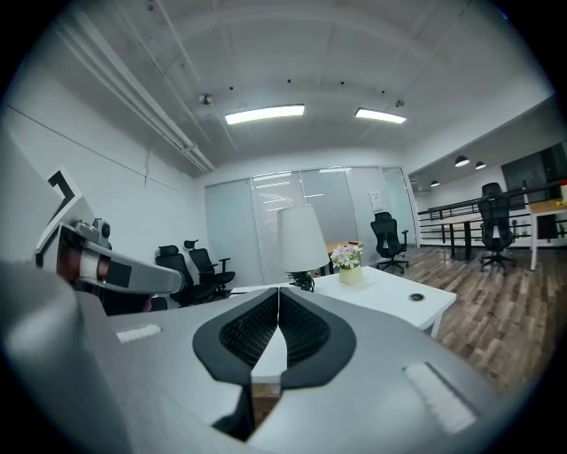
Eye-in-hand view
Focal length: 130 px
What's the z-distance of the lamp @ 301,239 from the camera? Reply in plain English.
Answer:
Along the camera's viewing axis, the lamp @ 301,239 is 33.4 cm out.
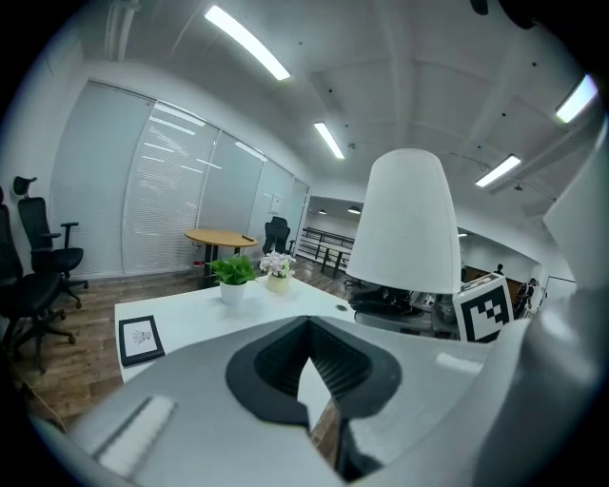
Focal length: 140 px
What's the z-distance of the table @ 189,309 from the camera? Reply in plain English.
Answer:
Along the camera's viewing axis, the table @ 189,309 is 37.6 cm out.
